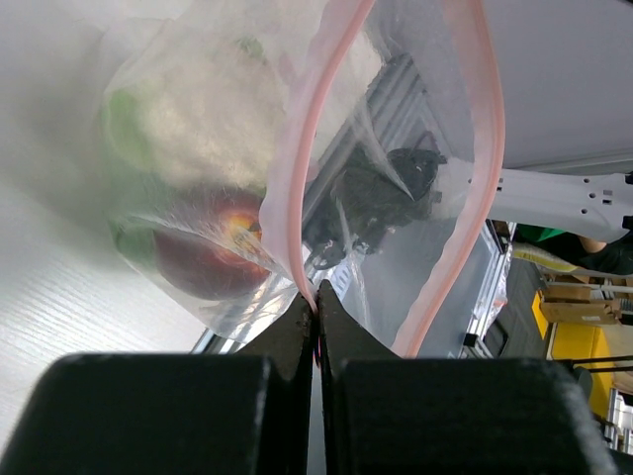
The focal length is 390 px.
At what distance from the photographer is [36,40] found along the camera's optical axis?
0.306 m

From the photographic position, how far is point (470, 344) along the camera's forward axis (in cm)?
81.6

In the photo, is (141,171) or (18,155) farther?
(18,155)

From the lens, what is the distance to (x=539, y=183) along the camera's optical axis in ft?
1.349

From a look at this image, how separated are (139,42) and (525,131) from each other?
25.17 inches

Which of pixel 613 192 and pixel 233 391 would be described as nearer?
pixel 233 391

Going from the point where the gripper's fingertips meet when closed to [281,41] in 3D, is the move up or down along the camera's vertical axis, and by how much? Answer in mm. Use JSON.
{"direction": "up", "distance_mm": 153}

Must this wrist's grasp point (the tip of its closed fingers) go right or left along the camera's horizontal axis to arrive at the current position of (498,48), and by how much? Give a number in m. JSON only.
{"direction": "right", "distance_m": 0.285}

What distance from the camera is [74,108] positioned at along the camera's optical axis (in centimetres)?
32.4

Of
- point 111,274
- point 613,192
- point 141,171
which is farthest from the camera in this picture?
point 613,192

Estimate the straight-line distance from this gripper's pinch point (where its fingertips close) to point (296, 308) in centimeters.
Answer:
3.6

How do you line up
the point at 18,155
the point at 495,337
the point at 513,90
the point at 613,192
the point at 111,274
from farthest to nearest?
the point at 495,337
the point at 513,90
the point at 613,192
the point at 111,274
the point at 18,155

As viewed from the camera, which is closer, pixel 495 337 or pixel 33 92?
pixel 33 92

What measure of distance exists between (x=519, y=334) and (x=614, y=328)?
1.111 meters

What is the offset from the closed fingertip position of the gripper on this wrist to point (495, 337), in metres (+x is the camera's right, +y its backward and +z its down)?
(1.386, -2.888, 0.751)

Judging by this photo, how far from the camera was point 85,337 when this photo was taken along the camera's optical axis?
0.331 m

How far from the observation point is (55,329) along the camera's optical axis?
12.43 inches

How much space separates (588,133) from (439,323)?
0.422 m

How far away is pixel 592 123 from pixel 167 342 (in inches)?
28.12

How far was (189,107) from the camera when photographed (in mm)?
238

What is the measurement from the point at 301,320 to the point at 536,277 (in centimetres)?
422.9

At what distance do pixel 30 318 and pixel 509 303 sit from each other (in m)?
3.517

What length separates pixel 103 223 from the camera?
340mm

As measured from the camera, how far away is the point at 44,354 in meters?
0.310

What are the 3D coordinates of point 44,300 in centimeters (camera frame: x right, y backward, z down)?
(-22.4, -31.0, 4.8)

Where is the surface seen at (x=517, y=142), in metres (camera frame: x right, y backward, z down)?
(0.372, -0.721, -0.185)

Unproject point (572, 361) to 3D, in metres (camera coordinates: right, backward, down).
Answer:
(1.660, -2.518, 0.797)
